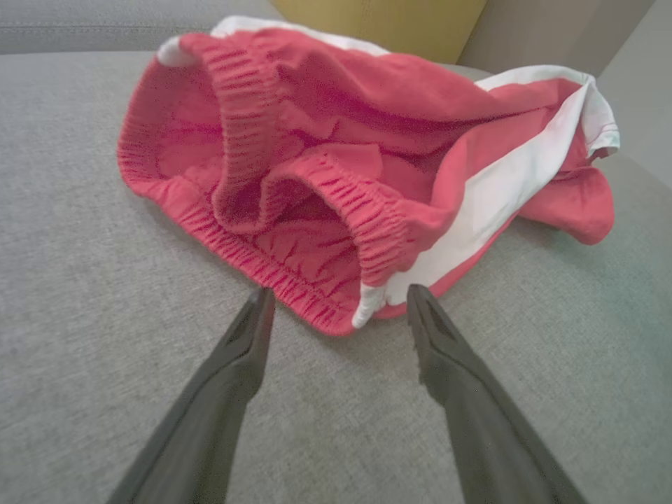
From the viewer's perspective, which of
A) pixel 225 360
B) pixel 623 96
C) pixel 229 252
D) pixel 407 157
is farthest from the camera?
pixel 623 96

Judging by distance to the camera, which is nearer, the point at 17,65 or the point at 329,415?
the point at 329,415

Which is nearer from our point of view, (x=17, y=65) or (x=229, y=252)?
(x=229, y=252)

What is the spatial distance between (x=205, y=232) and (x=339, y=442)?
93 millimetres

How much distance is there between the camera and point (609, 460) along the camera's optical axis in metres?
0.147

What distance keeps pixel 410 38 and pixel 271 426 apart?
25.45 inches

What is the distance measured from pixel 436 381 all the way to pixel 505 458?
0.079 ft

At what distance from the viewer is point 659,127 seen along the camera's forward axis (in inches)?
26.30

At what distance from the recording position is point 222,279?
0.140 metres

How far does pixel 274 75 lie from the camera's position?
110mm

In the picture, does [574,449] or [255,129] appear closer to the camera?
[255,129]

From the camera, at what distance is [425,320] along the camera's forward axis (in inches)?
3.45

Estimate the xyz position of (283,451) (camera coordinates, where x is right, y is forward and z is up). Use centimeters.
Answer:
(-1.7, 10.7, -6.5)

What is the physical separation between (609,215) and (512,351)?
0.384 feet

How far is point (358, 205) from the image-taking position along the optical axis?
4.23 inches

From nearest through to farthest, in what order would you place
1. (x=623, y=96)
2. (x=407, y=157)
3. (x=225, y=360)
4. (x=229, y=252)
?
(x=225, y=360)
(x=229, y=252)
(x=407, y=157)
(x=623, y=96)

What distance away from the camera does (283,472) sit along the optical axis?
0.339 feet

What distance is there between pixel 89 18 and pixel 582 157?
0.507m

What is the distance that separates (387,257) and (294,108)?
63 mm

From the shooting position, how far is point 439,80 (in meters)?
0.160

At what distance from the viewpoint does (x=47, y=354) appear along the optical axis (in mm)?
104

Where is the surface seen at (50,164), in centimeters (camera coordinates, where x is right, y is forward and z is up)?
(-13.2, 15.6, 4.1)

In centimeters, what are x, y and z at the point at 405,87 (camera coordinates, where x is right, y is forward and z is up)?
(3.0, 14.7, 7.0)
